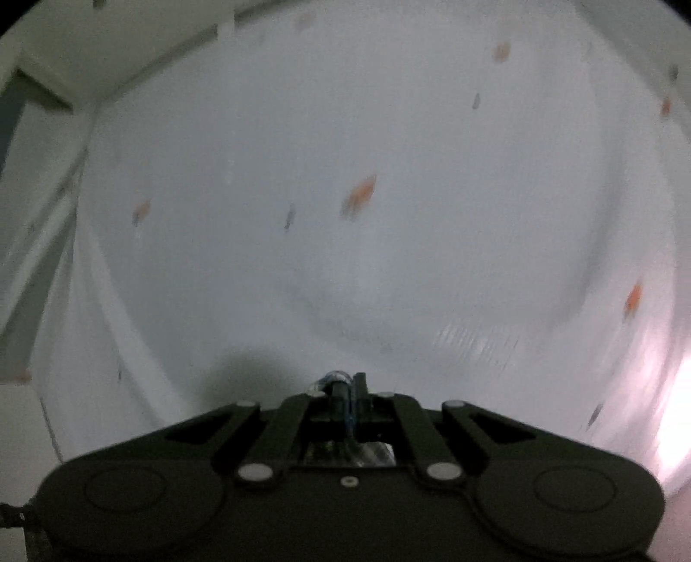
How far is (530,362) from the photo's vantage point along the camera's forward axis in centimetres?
28.0

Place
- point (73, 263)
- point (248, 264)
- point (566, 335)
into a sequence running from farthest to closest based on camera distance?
point (73, 263)
point (248, 264)
point (566, 335)

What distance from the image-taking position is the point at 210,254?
39.7 cm

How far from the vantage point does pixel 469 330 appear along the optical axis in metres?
0.299

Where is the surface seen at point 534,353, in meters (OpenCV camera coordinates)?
(0.202, 0.062, 0.280)

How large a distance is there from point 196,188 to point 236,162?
7.7 centimetres

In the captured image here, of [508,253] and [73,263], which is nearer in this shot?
[508,253]

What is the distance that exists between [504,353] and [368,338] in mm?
144

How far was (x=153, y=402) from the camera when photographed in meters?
0.420

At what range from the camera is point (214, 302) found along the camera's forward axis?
390mm

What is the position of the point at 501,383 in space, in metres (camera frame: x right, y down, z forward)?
(0.167, 0.093, 0.286)

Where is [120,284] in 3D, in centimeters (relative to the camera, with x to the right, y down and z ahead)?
(-38.6, -1.7, 45.8)

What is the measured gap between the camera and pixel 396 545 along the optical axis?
36 mm

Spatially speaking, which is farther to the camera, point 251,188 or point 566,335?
point 251,188

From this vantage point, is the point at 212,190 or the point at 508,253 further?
the point at 212,190

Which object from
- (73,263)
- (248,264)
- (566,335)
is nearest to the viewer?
(566,335)

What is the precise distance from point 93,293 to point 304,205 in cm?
47.8

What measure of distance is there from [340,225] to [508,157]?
0.697 ft

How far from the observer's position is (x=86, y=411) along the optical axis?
0.494 meters

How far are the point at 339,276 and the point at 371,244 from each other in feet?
0.160

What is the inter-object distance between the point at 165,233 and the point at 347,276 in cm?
30.2

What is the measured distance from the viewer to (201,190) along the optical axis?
413 millimetres

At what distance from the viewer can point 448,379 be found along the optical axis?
0.986ft
